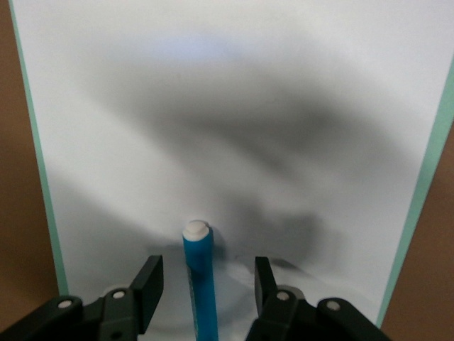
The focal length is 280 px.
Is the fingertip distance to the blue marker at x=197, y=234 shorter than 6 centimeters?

yes

